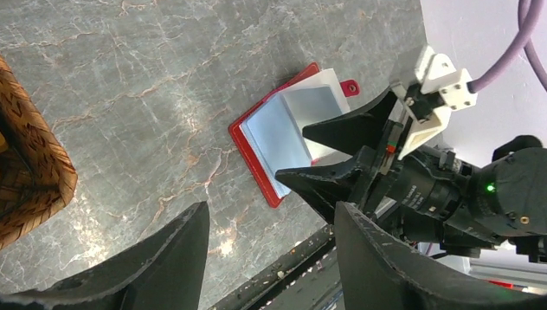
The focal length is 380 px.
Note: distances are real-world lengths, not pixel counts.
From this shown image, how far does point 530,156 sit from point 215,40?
11.09 inches

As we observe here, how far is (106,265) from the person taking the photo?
0.085 metres

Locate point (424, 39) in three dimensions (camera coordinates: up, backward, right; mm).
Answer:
(235, -760, 307)

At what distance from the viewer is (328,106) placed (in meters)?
0.445

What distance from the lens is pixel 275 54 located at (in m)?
0.431

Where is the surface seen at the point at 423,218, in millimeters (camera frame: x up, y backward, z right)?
(-96, -561, 226)

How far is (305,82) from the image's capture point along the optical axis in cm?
42.9

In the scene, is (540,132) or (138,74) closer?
(138,74)

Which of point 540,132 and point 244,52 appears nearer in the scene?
point 244,52

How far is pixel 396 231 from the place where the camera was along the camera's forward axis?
58.3cm

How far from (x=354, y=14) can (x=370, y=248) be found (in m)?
0.536

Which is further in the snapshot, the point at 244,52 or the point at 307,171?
the point at 244,52

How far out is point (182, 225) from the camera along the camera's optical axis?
111mm

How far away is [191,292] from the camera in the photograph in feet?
0.362

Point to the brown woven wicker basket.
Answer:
[33,150]

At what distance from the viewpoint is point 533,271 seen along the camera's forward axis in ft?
2.358

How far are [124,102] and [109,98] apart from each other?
0.012 metres

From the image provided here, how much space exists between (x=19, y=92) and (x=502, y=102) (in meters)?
0.808
